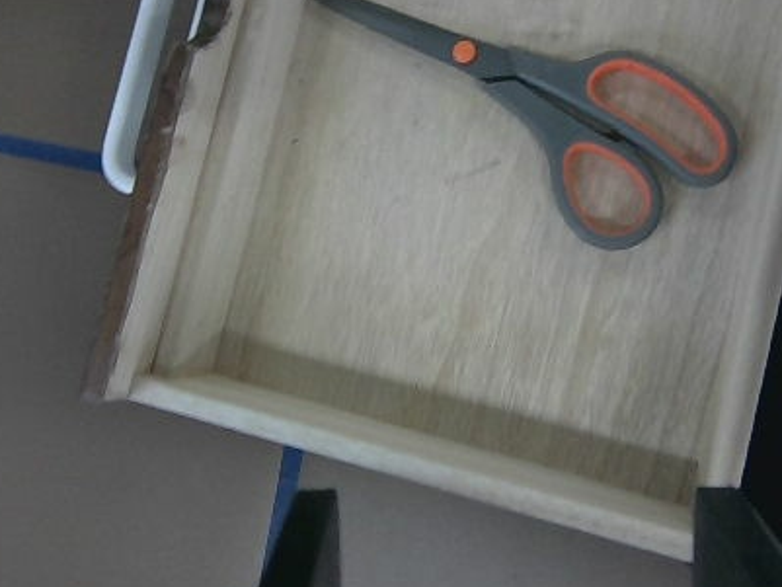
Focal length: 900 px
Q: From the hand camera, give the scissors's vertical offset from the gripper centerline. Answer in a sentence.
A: Looking through the wrist camera, the vertical separation between the gripper's forward line and the scissors is 76 mm up.
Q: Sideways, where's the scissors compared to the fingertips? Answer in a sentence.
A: To be in line with the scissors, the fingertips should slide 58 mm right.
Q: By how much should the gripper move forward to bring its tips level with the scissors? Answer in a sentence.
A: Moving straight along its axis, the tool tip reaches the level of the scissors after 220 mm.
